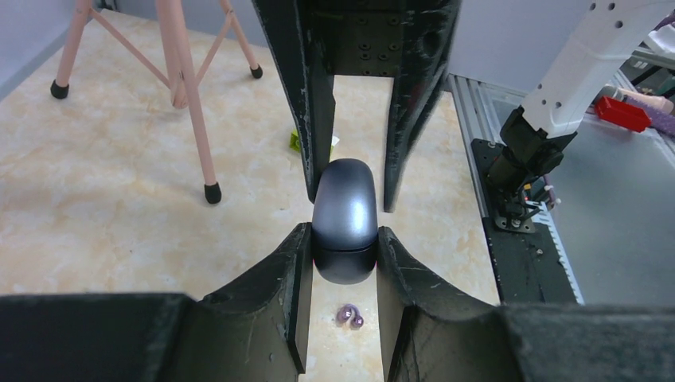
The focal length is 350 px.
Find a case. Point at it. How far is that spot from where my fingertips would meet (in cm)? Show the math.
Where the fingertips would meet: pixel (343, 235), depth ≈ 14.9 cm
Case: pixel (345, 211), depth ≈ 13.2 cm
Forward = object depth − fingertip depth = 13.2 − 14.9 = -1.7 cm
Right of the fingertips ≈ 0.1 cm
Down from the fingertips ≈ -1.1 cm
Total distance = √(forward² + right² + down²) = √((-1.7)² + 0.1² + (-1.1)²) = 2.0 cm
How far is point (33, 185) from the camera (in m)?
0.402
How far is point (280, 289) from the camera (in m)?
0.080
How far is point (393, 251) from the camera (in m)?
0.108
